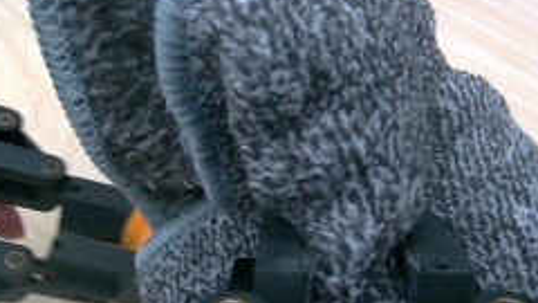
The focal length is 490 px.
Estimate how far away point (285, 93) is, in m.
0.068
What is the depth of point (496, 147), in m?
0.095
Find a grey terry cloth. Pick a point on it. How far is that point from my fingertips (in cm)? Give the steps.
Where the fingertips would meet: pixel (338, 227), depth ≈ 11.2 cm
Grey terry cloth: pixel (353, 120), depth ≈ 7.3 cm
Forward = object depth − fingertip depth = 7.3 − 11.2 = -3.9 cm
Right of the fingertips ≈ -0.1 cm
Down from the fingertips ≈ -1.8 cm
Straight-line distance = √(forward² + right² + down²) = √((-3.9)² + (-0.1)² + (-1.8)²) = 4.3 cm
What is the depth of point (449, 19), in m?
0.364
